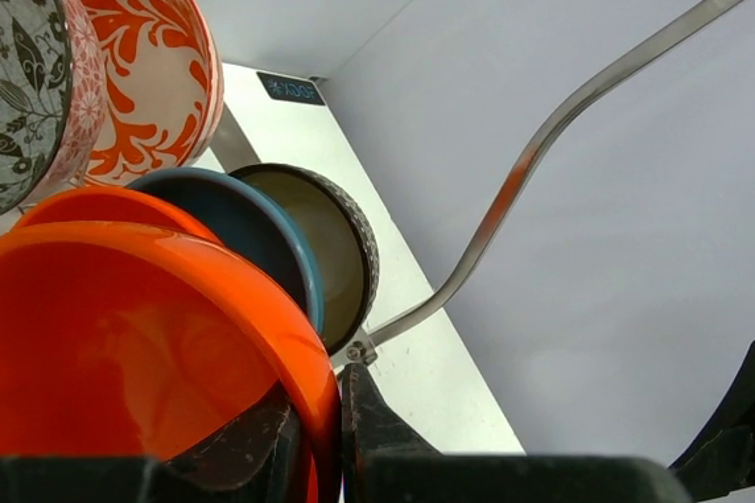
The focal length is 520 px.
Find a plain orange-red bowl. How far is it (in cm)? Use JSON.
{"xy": [91, 337], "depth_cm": 16.4}
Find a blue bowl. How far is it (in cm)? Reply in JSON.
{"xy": [254, 226], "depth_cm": 21.7}
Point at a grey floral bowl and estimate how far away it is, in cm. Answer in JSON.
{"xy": [4, 77], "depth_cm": 23.4}
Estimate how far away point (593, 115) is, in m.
0.55
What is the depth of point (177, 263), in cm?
10.9
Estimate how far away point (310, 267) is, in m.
0.21
